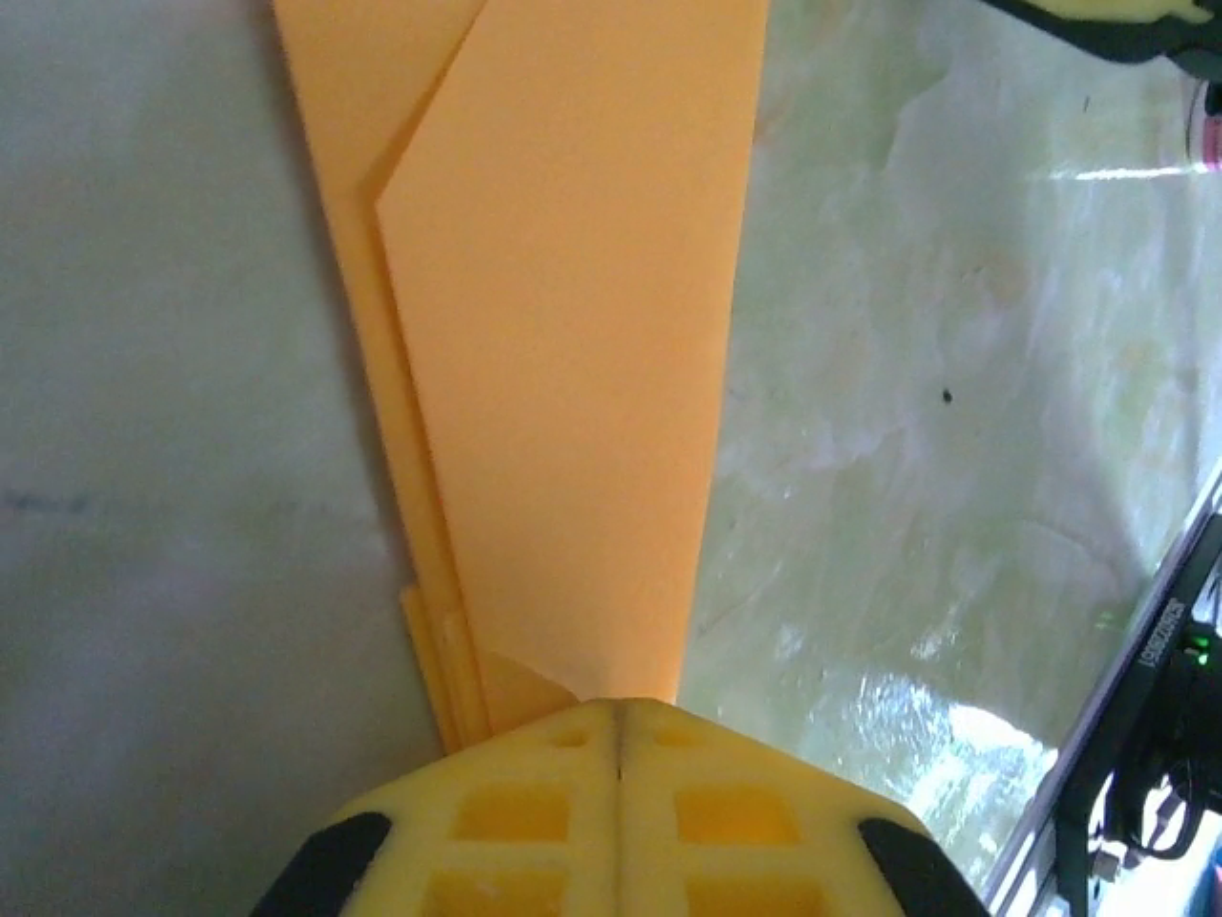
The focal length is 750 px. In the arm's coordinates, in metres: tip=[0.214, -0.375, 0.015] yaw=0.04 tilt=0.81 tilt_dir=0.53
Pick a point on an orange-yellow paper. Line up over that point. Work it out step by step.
Orange-yellow paper: at (531, 161)
Going straight down, the gripper lands at: (619, 692)
Gap right in the image ≈ -0.016 m
Gap up in the image ≈ 0.061 m
Image right, in the arm's axes = (cos(yaw), sin(yaw)) = (cos(0.04), sin(0.04)) = (0.999, 0.040)
Image up, in the arm's axes = (-sin(yaw), cos(yaw)) = (-0.040, 0.999)
Move = gap right * image right + gap up * image up = -0.016 * (0.999, 0.040) + 0.061 * (-0.040, 0.999) = (-0.018, 0.060) m
Goal = tip + move = (0.214, -0.375) + (-0.018, 0.060) = (0.196, -0.315) m
Distance to move = sqrt((-0.018)^2 + 0.060^2) = 0.063 m
Lined up before the move (within 0.02 m)? 0.063 >= 0.02, so no
